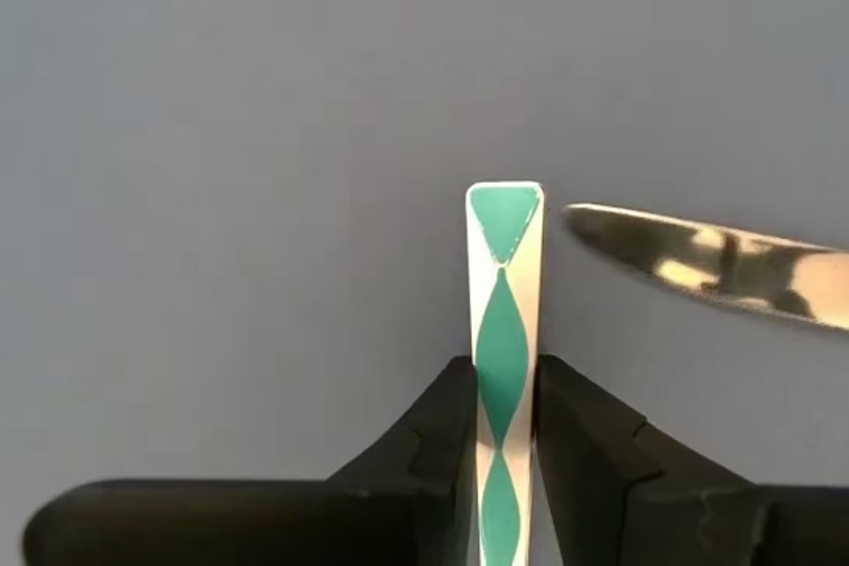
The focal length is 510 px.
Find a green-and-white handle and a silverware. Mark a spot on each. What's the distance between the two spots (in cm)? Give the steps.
Green-and-white handle: pixel (503, 203), depth ≈ 9.5 cm
Silverware: pixel (755, 272), depth ≈ 10.8 cm
Gap across the image ≈ 5.7 cm
Depth gap = 10.8 - 9.5 = 1.3 cm
Total distance = √(gap across the image² + depth gap²) = √(5.7² + 1.3²) = 5.8 cm
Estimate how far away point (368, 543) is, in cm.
3.6
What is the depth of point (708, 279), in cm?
10.9
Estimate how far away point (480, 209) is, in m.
0.10
